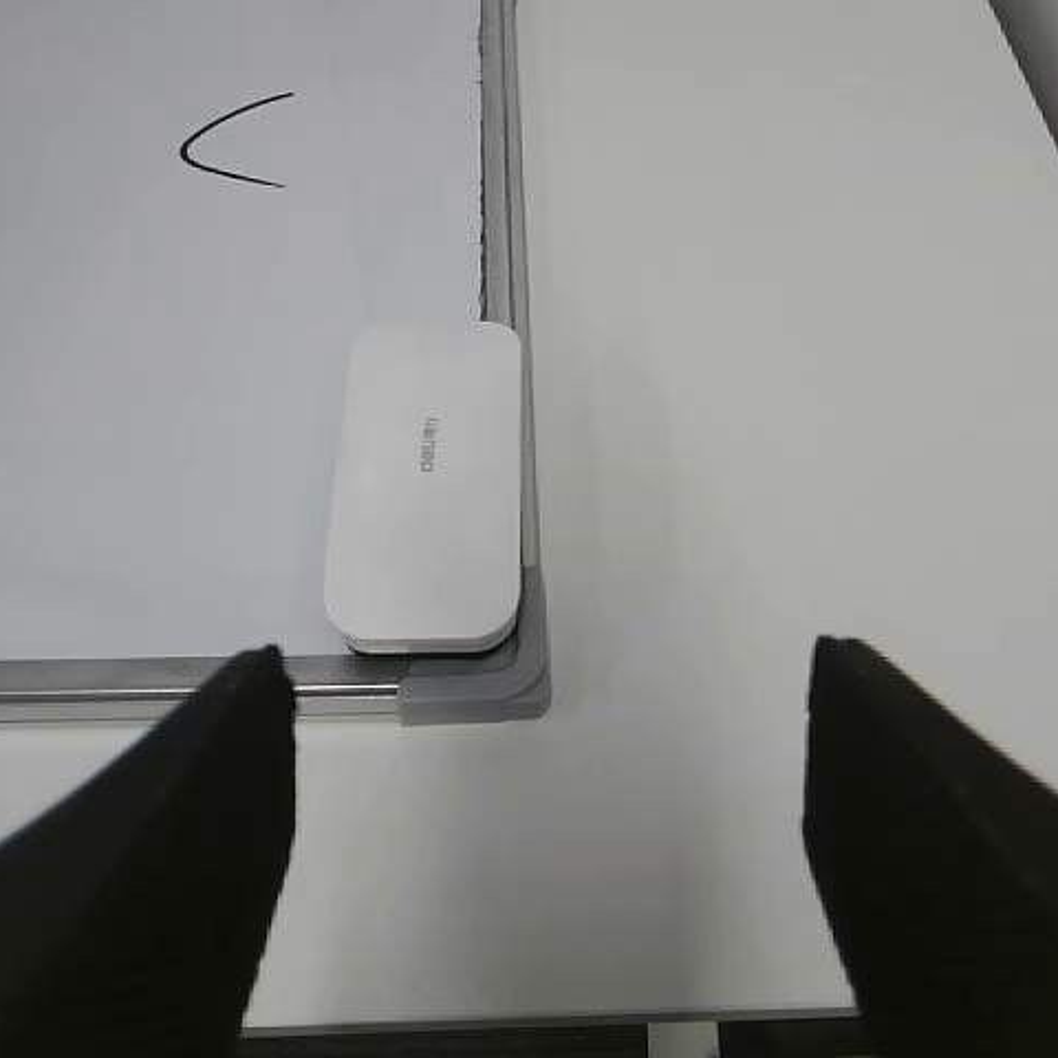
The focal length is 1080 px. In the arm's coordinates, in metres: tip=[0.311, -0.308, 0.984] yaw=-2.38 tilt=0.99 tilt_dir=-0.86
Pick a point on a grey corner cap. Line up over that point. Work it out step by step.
Grey corner cap: at (479, 688)
Going straight down, the gripper lands at: (487, 987)
Error right in the image ≈ -0.003 m
Error up in the image ≈ 0.081 m
Image right, in the arm's axes = (cos(yaw), sin(yaw)) = (cos(-2.38), sin(-2.38)) = (-0.724, -0.690)
Image up, in the arm's axes = (-sin(yaw), cos(yaw)) = (0.690, -0.724)
Move = error right × image right + error up × image up = -0.003 × (-0.724, -0.690) + 0.081 × (0.690, -0.724) = (0.058, -0.057) m
Target = tip + move = (0.311, -0.308) + (0.058, -0.057) = (0.369, -0.365) m
Distance to move = √(0.058² + (-0.057)²) = 0.081 m
Lined up before moving (within 0.02 m)? 0.081 ≥ 0.02, so no
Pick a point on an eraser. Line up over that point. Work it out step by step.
Eraser: at (428, 488)
Going straight down, the gripper lands at: (487, 987)
Error right in the image ≈ -0.021 m
Error up in the image ≈ 0.143 m
Image right, in the arm's axes = (cos(yaw), sin(yaw)) = (cos(-2.38), sin(-2.38)) = (-0.724, -0.690)
Image up, in the arm's axes = (-sin(yaw), cos(yaw)) = (0.690, -0.724)
Move = error right × image right + error up × image up = -0.021 × (-0.724, -0.690) + 0.143 × (0.690, -0.724) = (0.114, -0.089) m
Target = tip + move = (0.311, -0.308) + (0.114, -0.089) = (0.425, -0.397) m
Distance to move = √(0.114² + (-0.089)²) = 0.145 m
Lined up before moving (within 0.02 m)? 0.145 ≥ 0.02, so no
